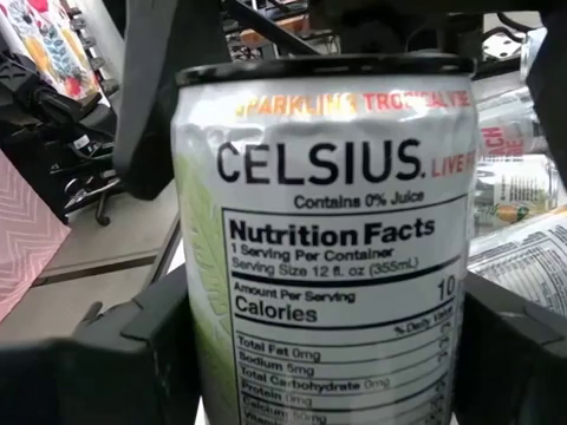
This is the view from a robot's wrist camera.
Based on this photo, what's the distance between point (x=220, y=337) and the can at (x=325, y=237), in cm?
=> 2.7cm.
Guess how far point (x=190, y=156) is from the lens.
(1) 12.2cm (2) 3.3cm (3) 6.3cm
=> (3)
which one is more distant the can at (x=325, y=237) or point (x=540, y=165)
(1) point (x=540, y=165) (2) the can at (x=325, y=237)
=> (1)
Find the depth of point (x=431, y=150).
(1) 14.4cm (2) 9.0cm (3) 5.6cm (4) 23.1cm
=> (3)
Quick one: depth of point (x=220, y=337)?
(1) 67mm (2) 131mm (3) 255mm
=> (1)
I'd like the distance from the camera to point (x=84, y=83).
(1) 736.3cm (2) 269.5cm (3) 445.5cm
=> (2)
